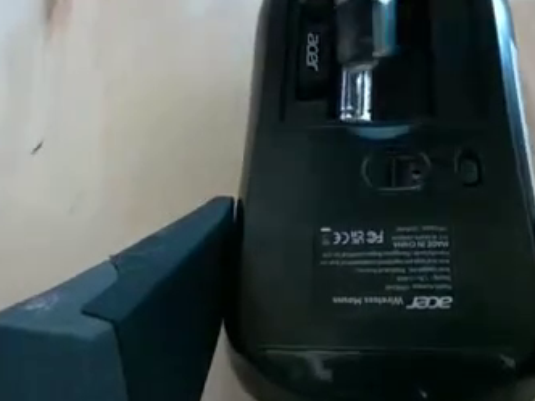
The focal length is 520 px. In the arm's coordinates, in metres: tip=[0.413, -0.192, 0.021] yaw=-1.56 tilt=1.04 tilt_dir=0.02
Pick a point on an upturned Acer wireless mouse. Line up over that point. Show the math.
Upturned Acer wireless mouse: at (379, 226)
Where the gripper would land: (386, 225)
Gap right in the picture ≈ -0.003 m
Gap up in the picture ≈ -0.010 m
Picture right, in the arm's axes = (cos(yaw), sin(yaw)) = (cos(-1.56), sin(-1.56)) = (0.011, -1.000)
Picture up, in the arm's axes = (-sin(yaw), cos(yaw)) = (1.000, 0.011)
Move = gap right × picture right + gap up × picture up = -0.003 × (0.011, -1.000) + (-0.010) × (1.000, 0.011) = (-0.010, 0.003) m
Goal = tip + move = (0.413, -0.192) + (-0.010, 0.003) = (0.403, -0.189) m
Length of the move = √((-0.010)² + 0.003²) = 0.010 m
Lined up already (within 0.02 m)? 0.010 < 0.02, so yes
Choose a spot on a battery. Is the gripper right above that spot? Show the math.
Battery: at (363, 13)
Where the gripper would land: (386, 225)
Gap right in the picture ≈ -0.005 m
Gap up in the picture ≈ 0.030 m
Picture right, in the arm's axes = (cos(yaw), sin(yaw)) = (cos(-1.56), sin(-1.56)) = (0.011, -1.000)
Picture up, in the arm's axes = (-sin(yaw), cos(yaw)) = (1.000, 0.011)
Move = gap right × picture right + gap up × picture up = -0.005 × (0.011, -1.000) + 0.030 × (1.000, 0.011) = (0.030, 0.005) m
Goal = tip + move = (0.413, -0.192) + (0.030, 0.005) = (0.443, -0.187) m
Length of the move = √(0.030² + 0.005²) = 0.030 m
Lined up (within 0.02 m)? 0.030 ≥ 0.02, so no
